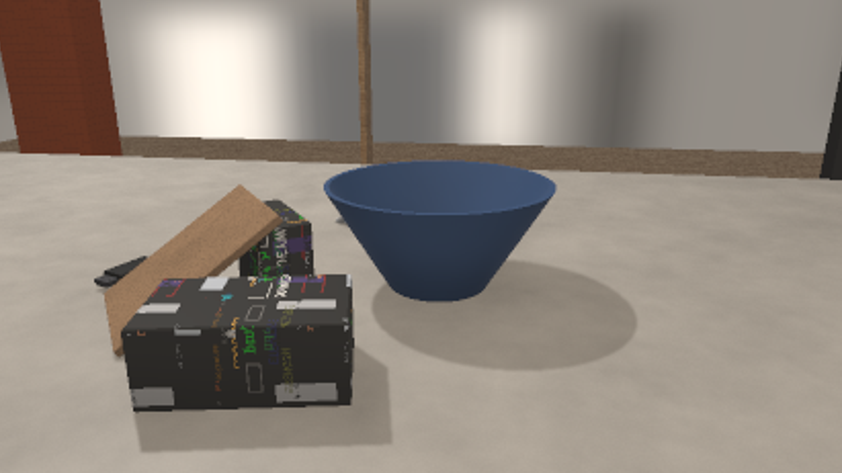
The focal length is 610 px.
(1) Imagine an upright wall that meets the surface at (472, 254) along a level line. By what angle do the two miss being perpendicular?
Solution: approximately 59°
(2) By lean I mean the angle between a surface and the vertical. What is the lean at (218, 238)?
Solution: approximately 57°
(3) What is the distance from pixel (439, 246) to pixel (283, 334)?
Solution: approximately 5 inches
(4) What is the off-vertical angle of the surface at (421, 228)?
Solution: approximately 30°
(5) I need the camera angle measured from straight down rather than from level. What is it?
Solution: approximately 72°
